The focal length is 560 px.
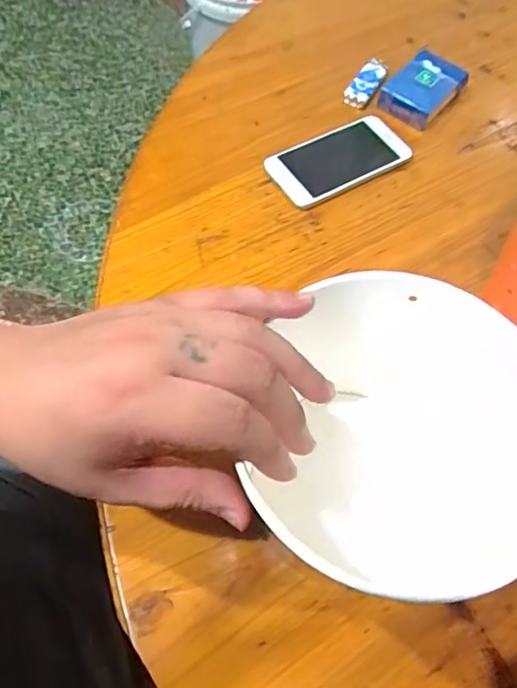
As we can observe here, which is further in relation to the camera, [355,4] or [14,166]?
[14,166]

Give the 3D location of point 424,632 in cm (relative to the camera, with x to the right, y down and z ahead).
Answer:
(10.2, 17.7, 34.0)

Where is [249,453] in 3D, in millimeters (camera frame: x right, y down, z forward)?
(-4, 46, 231)

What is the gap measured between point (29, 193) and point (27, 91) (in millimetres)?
386

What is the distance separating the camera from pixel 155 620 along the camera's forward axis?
1.090 feet

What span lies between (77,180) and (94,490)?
1.365 m

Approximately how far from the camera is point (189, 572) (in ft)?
1.138

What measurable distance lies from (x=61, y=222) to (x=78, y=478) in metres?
1.285

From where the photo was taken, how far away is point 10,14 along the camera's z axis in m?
1.777

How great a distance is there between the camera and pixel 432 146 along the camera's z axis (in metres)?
0.540

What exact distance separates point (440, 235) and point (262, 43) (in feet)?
0.962

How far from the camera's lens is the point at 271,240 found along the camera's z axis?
1.549 ft

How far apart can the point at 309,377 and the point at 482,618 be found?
20.9 cm

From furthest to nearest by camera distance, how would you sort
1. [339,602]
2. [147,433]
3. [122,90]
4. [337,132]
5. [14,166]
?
[122,90], [14,166], [337,132], [339,602], [147,433]

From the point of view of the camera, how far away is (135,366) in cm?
22.2

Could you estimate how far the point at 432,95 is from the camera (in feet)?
1.807

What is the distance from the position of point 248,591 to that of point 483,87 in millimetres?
545

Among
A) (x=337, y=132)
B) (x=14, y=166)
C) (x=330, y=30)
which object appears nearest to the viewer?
(x=337, y=132)

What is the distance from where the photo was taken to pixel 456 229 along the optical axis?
49.1 centimetres

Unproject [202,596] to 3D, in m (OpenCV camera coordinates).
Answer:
(-0.035, 0.155, 0.341)

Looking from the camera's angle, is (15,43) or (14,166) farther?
(15,43)

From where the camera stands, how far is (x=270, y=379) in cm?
23.8

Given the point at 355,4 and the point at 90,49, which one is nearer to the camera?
the point at 355,4
